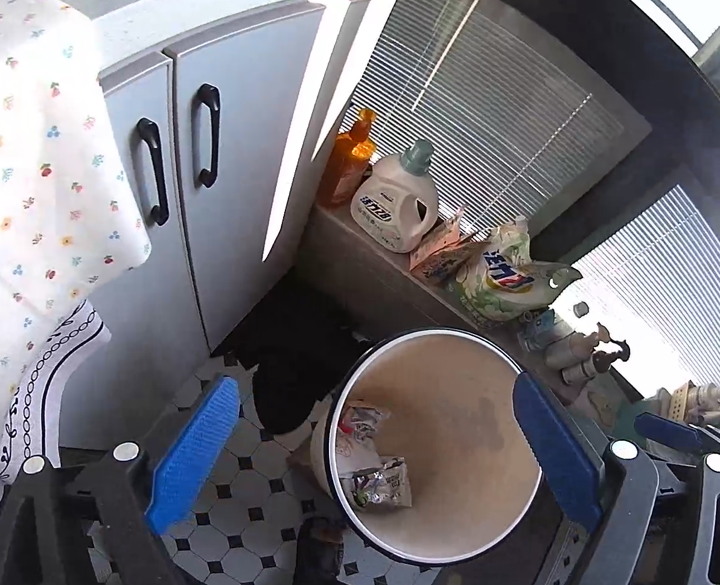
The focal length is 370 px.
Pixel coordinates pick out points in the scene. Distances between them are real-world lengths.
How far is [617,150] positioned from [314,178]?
1.787ft

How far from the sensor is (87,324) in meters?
0.27

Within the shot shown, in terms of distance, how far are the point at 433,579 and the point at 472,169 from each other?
3.691ft

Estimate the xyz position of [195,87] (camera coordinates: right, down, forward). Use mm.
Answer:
(-130, -157, 237)

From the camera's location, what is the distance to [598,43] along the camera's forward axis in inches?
14.40

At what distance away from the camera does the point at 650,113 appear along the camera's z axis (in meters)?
0.39

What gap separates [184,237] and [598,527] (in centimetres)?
43.7

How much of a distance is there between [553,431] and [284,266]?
0.89 metres

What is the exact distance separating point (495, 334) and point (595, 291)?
24.9cm

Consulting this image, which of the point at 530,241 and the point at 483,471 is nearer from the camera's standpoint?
the point at 483,471

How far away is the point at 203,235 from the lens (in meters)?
0.43

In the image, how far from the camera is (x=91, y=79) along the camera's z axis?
0.13 m

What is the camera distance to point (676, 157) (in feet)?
1.33

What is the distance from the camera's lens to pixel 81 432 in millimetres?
416

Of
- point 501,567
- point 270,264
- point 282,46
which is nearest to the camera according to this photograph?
point 282,46

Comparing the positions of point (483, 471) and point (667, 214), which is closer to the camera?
point (483, 471)

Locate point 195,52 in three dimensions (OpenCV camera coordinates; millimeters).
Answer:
(-121, -170, 208)

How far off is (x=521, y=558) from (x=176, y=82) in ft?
4.70

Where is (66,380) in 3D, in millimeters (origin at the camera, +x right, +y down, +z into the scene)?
(-302, 95, 286)

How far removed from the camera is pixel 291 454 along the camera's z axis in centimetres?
90.4

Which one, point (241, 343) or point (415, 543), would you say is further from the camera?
point (241, 343)

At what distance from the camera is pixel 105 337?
0.32 m

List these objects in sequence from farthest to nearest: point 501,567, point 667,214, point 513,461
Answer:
point 501,567 → point 667,214 → point 513,461
